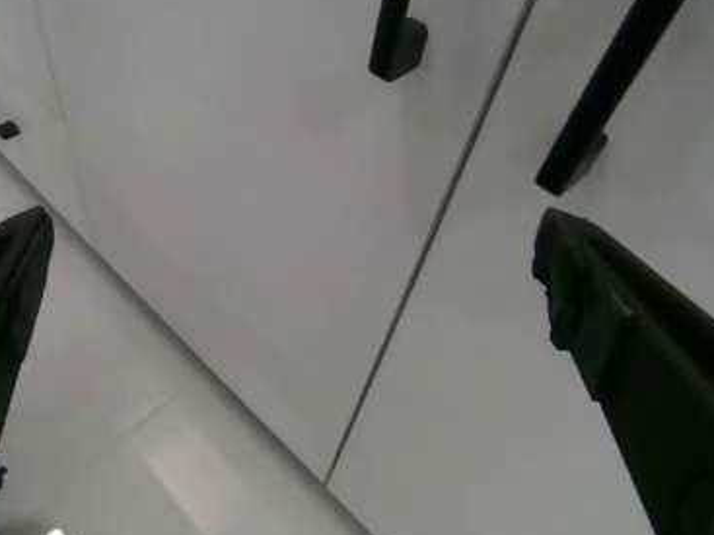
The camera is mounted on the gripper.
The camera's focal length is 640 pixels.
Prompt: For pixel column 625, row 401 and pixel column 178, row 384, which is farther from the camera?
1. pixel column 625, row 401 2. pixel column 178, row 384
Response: 2. pixel column 178, row 384

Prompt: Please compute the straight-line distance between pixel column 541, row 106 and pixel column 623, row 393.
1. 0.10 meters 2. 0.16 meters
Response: 2. 0.16 meters

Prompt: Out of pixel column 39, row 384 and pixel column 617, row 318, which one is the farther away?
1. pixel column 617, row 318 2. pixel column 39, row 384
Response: 2. pixel column 39, row 384

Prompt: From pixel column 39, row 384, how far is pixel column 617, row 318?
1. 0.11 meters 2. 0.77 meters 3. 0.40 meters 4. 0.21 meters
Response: 2. 0.77 meters

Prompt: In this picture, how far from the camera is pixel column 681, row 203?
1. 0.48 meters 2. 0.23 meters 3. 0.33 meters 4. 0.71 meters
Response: 2. 0.23 meters

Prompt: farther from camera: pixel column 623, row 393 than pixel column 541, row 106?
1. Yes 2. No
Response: 2. No

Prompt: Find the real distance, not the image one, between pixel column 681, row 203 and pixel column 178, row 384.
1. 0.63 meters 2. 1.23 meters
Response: 1. 0.63 meters

